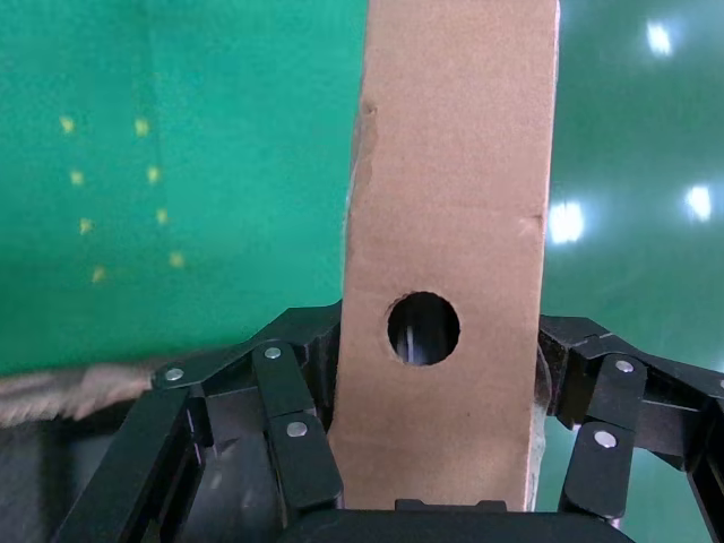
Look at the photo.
[request] Is the distance from the camera to pixel (707, 95) greater than the distance to pixel (432, 191)? Yes or no?
[reply] Yes
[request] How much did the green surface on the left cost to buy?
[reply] The photo can't show that.
[request] Which is closer: pixel (34, 178), the box near (450, 204)?
[reply] box near (450, 204)
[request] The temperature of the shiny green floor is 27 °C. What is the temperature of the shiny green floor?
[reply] 27 °C
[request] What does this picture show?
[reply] A black robotic gripper holds a brown cardboard box with a round hole, above green surfaces, one with yellow spots and one shiny with light reflections.
[request] What's the as-the-crow-flies distance from pixel (80, 395) to the box near (450, 204) (millimeters)?
[reply] 470
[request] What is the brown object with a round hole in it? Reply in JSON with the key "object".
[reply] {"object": "cardboard box"}
